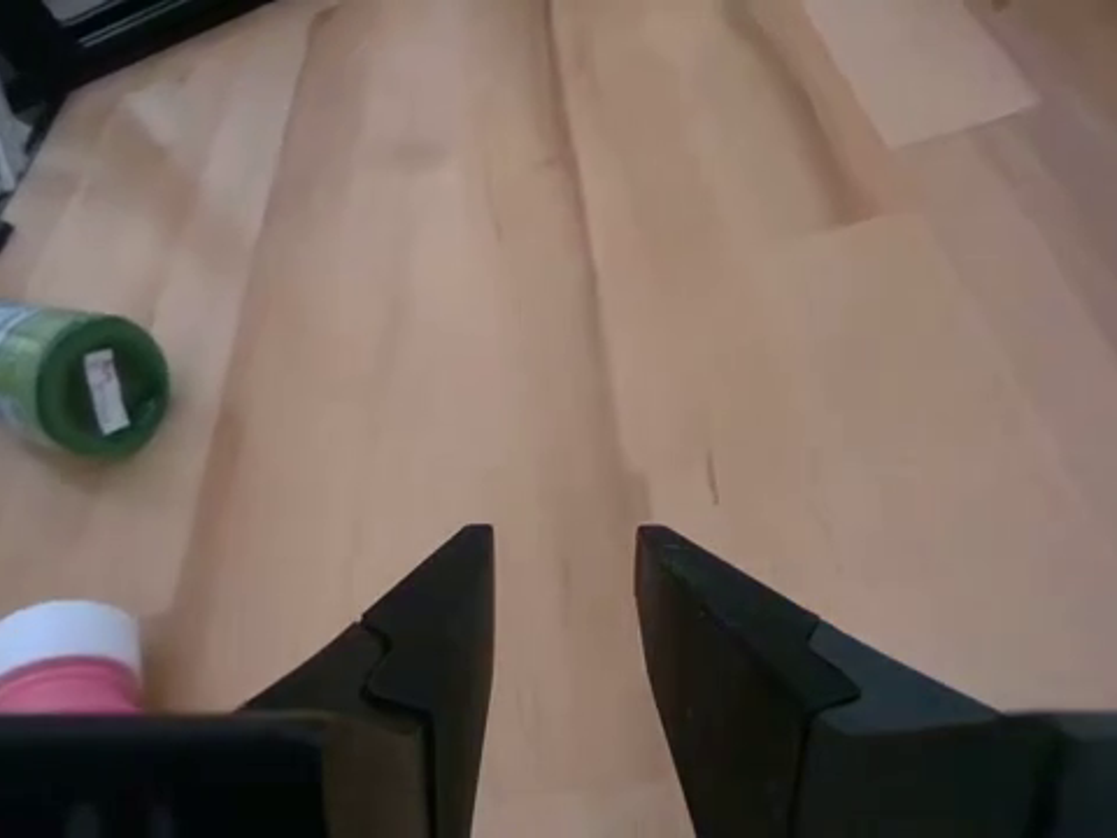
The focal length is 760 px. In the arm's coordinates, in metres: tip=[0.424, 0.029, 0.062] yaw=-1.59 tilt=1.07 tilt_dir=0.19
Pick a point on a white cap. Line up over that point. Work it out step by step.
White cap: at (70, 627)
Going straight down, the gripper lands at: (664, 701)
Error right in the picture: about -0.139 m
Error up in the picture: about 0.023 m
Picture right, in the arm's axes = (cos(yaw), sin(yaw)) = (cos(-1.59), sin(-1.59)) = (-0.019, -1.000)
Picture up, in the arm's axes = (-sin(yaw), cos(yaw)) = (1.000, -0.019)
Move = error right * picture right + error up * picture up = -0.139 * (-0.019, -1.000) + 0.023 * (1.000, -0.019) = (0.026, 0.139) m
Goal = tip + move = (0.424, 0.029) + (0.026, 0.139) = (0.450, 0.168) m
Distance to move = sqrt(0.026^2 + 0.139^2) = 0.141 m
Already lined up (within 0.02 m)? 0.141 >= 0.02, so no
